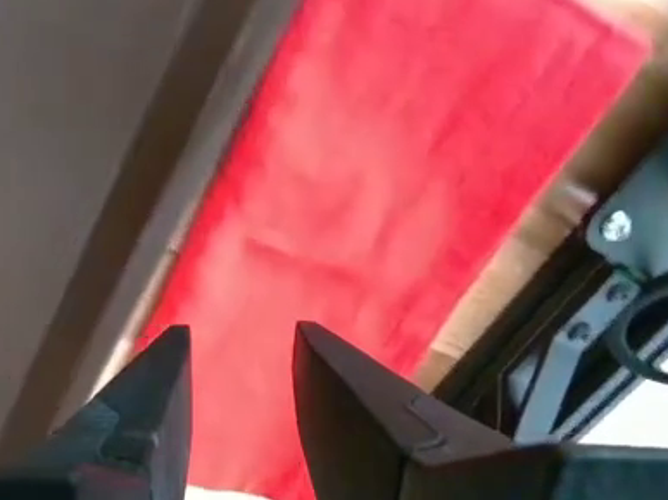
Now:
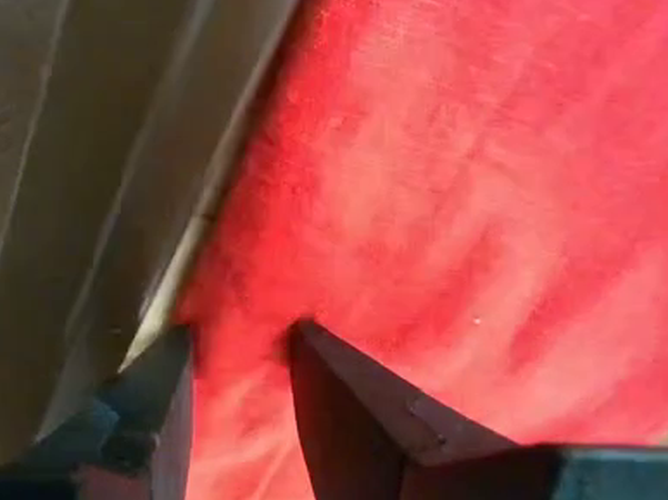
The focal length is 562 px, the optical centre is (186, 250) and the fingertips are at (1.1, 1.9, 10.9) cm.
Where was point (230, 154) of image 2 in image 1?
[220, 155]
